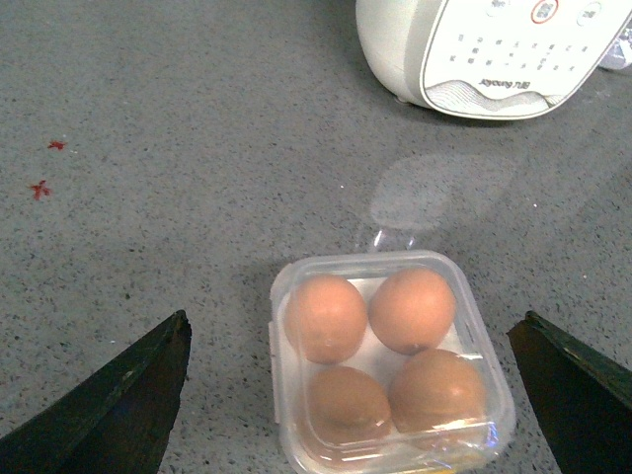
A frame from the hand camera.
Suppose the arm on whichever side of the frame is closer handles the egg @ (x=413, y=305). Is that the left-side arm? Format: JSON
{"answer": "no"}
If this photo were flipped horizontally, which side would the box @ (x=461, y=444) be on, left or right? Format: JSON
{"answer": "left"}
